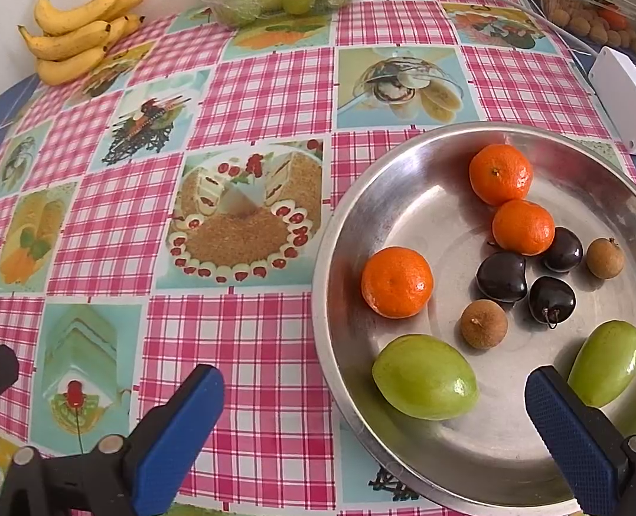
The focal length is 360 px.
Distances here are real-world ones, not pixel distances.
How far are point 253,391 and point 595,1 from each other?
0.496 metres

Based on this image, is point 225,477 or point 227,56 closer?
point 225,477

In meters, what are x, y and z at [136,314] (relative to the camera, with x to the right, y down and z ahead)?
(-0.125, 0.038, 0.224)

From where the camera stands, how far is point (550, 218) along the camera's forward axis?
0.567ft

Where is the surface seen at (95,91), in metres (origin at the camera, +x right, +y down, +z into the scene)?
(-0.295, -0.210, 0.367)

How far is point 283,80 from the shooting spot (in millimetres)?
303

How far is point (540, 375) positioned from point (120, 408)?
23.0 centimetres

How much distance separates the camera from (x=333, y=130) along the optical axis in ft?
0.866

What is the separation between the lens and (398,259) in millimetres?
178

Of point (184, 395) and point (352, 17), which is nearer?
point (184, 395)

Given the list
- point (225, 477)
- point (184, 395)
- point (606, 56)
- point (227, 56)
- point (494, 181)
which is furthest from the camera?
point (227, 56)

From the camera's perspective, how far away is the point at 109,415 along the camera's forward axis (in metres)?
0.194

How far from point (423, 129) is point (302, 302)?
156 millimetres

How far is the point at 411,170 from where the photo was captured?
21.1cm

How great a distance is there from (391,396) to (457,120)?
0.698ft

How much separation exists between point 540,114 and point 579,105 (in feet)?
0.177

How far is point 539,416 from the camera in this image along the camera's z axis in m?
0.082

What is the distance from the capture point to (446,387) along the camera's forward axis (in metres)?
0.146

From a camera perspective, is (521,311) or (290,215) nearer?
(521,311)

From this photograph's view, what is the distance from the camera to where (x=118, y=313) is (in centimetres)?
22.6

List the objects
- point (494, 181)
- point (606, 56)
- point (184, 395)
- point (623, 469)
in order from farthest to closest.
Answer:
point (606, 56) → point (494, 181) → point (184, 395) → point (623, 469)

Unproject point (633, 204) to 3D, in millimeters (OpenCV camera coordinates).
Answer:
(206, -37, 171)

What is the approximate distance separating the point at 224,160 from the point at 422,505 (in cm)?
26.4
